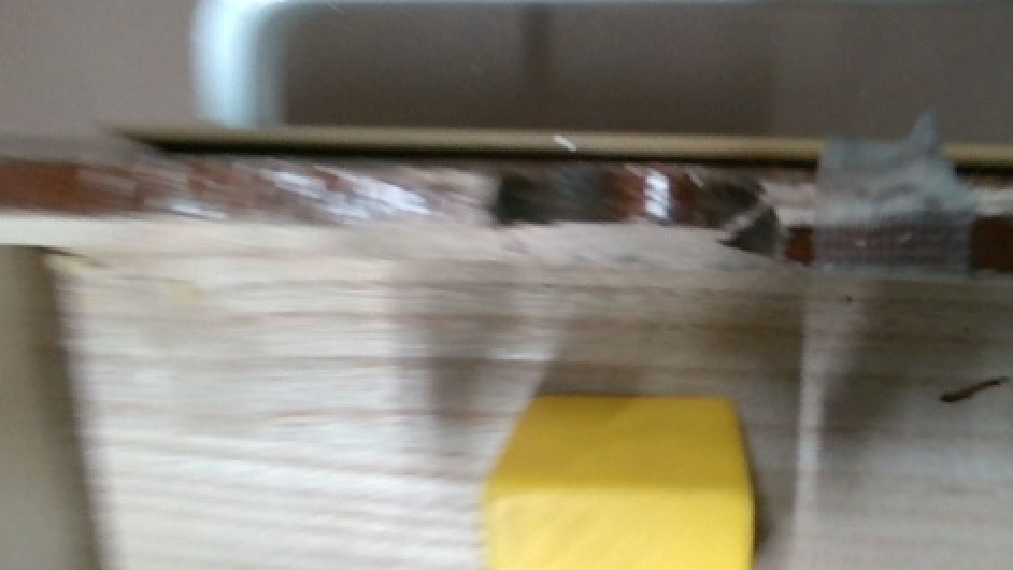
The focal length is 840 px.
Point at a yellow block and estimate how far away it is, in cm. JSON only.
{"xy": [616, 497], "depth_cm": 15.0}
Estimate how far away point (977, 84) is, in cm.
27.2
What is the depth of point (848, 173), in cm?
11.7
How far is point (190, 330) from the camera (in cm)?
20.4
